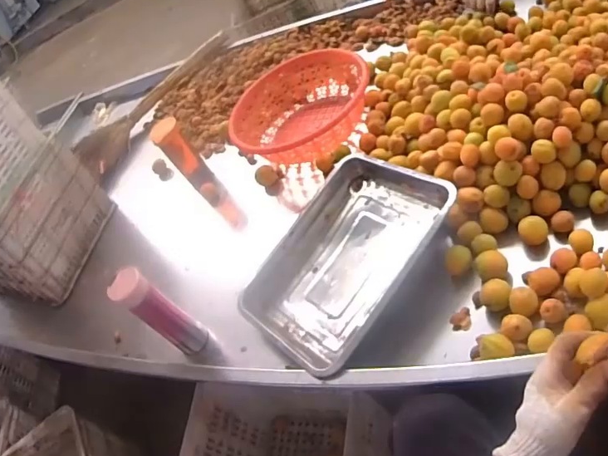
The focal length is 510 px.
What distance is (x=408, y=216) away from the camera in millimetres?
800

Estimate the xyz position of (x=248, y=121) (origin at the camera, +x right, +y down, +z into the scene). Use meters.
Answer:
(-0.133, -0.244, 1.171)

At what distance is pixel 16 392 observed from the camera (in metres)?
1.37

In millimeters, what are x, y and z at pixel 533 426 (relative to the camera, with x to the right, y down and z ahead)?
(184, 180, 384)

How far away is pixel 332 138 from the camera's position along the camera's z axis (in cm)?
96.9

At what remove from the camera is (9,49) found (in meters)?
4.69

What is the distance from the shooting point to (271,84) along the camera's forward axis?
120.8 centimetres

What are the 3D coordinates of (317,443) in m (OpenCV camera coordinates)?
(0.010, 0.484, 1.070)

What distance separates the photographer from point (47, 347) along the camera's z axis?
1049mm

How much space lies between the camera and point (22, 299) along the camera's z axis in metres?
1.28

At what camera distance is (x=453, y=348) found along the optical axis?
67.8 centimetres

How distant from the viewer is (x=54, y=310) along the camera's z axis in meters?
1.20
